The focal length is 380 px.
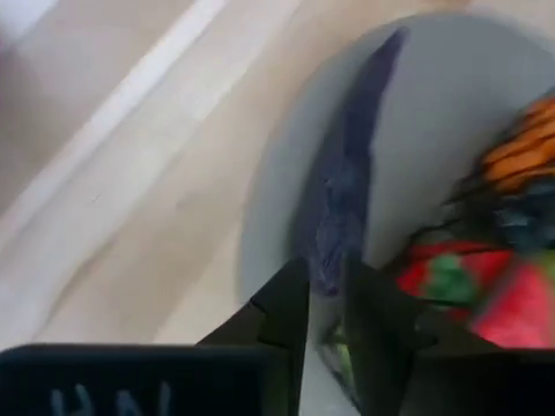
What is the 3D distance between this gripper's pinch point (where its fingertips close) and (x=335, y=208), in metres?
0.116

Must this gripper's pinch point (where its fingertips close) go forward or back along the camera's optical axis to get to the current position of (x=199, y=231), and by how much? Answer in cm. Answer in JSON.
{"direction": "forward", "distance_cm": 9.4}

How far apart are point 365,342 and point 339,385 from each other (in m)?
0.163

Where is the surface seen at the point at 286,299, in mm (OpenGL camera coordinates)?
(2, -19, -75)

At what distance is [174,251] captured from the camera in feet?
0.653

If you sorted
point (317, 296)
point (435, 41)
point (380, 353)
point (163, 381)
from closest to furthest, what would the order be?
point (163, 381) < point (380, 353) < point (317, 296) < point (435, 41)

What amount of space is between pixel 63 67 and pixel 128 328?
134 mm

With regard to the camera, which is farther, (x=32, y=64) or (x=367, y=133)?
(x=367, y=133)

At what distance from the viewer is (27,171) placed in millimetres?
180

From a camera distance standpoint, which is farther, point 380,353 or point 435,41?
point 435,41

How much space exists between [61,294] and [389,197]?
0.193m

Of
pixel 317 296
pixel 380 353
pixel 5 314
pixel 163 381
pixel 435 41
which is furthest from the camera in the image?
pixel 435 41

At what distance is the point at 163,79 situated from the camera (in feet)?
0.660

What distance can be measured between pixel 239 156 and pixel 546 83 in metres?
0.258

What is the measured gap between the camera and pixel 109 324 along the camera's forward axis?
18.9cm

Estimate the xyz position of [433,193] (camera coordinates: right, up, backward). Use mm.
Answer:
(107, 10, -253)

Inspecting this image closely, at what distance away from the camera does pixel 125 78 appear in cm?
19.6

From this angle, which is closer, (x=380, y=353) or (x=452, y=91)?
(x=380, y=353)

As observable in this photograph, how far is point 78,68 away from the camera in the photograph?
0.620 ft

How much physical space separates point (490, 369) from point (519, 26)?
0.338 m

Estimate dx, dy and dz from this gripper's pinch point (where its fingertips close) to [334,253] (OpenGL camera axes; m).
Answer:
(0.020, -0.007, -0.110)

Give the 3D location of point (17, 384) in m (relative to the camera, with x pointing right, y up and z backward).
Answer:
(-0.024, -0.016, -0.035)

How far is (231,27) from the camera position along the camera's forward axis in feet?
0.703

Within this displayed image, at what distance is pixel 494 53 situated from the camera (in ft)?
0.906

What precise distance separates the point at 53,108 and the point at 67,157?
0.025 m

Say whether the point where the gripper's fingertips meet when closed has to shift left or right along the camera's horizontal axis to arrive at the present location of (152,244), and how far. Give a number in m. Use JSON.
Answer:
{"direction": "left", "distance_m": 0.079}

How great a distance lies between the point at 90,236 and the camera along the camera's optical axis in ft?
0.614
